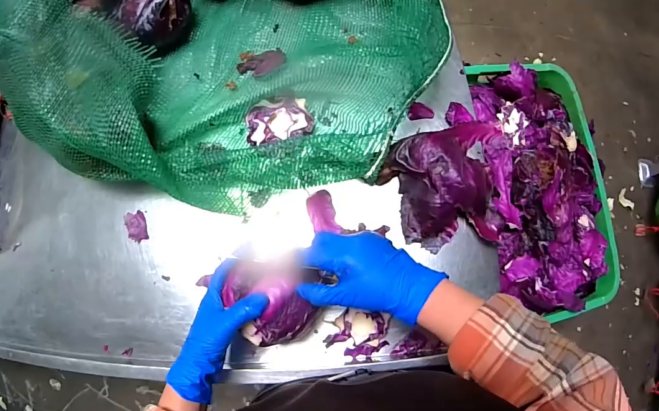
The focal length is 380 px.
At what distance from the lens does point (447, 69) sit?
55.0cm

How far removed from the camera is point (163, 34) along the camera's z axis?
512 mm

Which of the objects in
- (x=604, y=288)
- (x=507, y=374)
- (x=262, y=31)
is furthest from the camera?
(x=604, y=288)

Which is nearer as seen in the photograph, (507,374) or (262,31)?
(507,374)

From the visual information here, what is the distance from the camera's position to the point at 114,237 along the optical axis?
509 millimetres

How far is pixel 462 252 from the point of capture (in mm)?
500

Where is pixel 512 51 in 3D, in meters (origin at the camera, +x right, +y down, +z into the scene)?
(0.759, -0.631, 1.353)

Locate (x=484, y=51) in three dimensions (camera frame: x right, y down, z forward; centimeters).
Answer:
(62.1, -60.9, 134.3)

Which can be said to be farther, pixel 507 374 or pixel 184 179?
pixel 184 179

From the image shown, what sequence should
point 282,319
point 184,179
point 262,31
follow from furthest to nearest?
point 262,31 > point 184,179 > point 282,319

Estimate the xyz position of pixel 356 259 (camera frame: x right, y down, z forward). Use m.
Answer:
(0.026, 0.050, 0.356)

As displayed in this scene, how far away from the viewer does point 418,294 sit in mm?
342

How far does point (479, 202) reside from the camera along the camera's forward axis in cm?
48.2

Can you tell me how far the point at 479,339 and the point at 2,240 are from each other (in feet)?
2.523

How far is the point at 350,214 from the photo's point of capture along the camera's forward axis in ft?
1.631

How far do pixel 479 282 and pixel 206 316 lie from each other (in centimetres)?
35.3

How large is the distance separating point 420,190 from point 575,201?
0.455m

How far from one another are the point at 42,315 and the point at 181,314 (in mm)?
273

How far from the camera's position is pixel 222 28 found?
1.797 ft

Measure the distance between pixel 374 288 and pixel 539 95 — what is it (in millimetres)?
711

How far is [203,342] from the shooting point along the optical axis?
14.52 inches

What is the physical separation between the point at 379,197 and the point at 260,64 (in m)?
0.272
